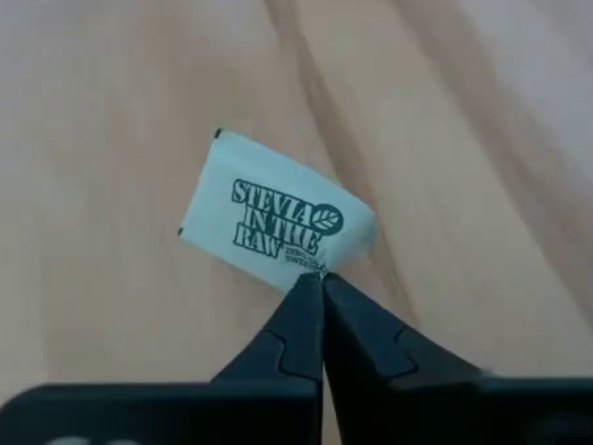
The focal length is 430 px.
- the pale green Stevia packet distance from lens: 10.7 centimetres
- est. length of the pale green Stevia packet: 4.3 centimetres
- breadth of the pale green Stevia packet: 3.0 centimetres
